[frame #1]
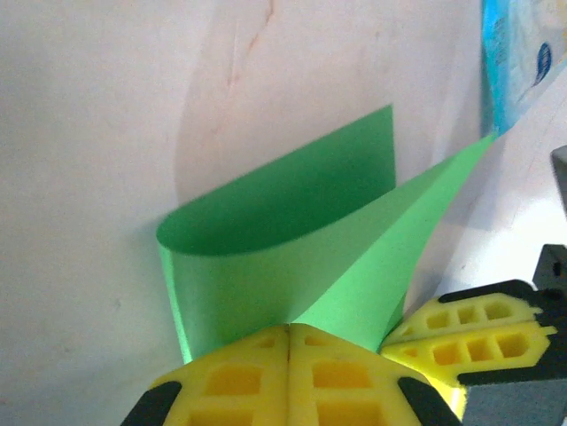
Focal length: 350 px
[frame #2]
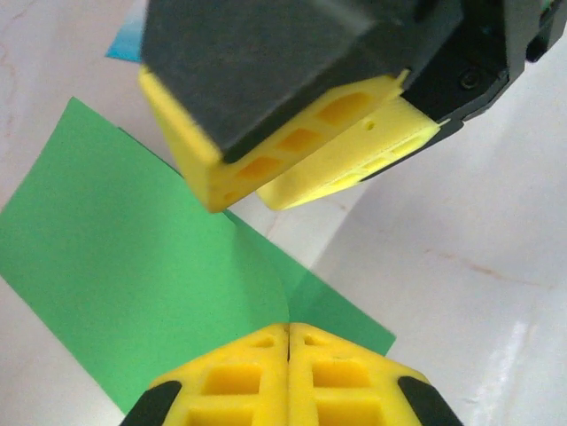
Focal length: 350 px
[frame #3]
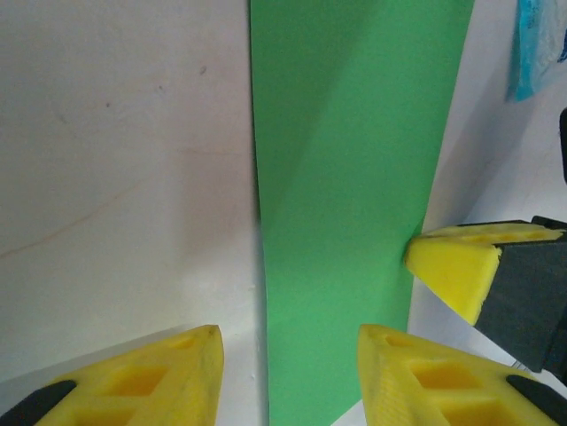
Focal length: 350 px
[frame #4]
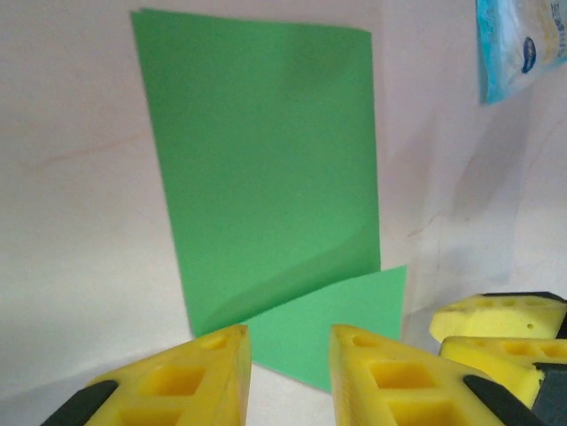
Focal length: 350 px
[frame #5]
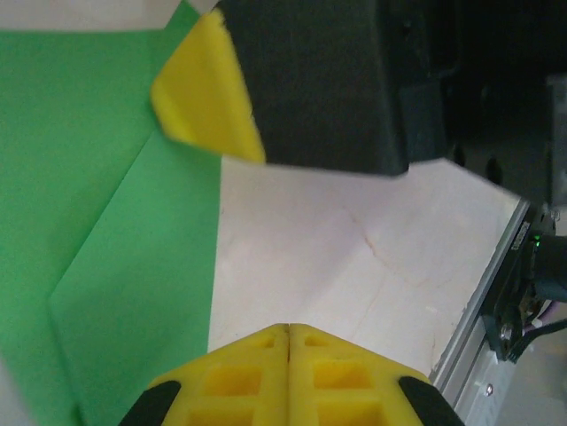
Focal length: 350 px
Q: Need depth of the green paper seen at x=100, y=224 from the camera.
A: 9.5cm
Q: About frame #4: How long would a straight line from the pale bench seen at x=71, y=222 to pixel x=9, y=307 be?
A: 2.5cm
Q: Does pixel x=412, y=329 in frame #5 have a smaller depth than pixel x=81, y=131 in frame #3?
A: nope
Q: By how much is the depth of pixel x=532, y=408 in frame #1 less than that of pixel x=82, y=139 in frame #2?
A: 7.8cm
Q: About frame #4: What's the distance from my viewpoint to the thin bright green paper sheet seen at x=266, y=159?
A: 12.8cm
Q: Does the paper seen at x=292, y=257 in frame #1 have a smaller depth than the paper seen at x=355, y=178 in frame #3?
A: yep
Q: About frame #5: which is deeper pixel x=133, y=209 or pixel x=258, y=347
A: pixel x=133, y=209
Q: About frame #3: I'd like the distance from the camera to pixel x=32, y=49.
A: 6.1cm
